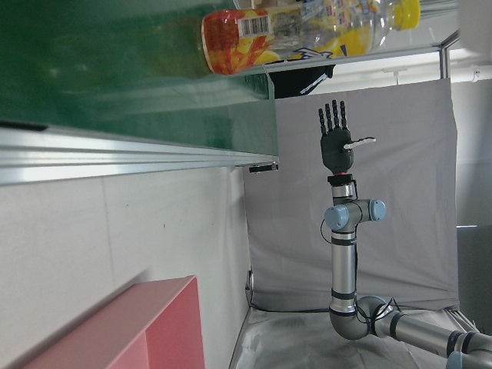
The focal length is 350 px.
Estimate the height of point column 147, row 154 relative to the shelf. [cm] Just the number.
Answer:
0.0
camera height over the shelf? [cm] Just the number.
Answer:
9.4
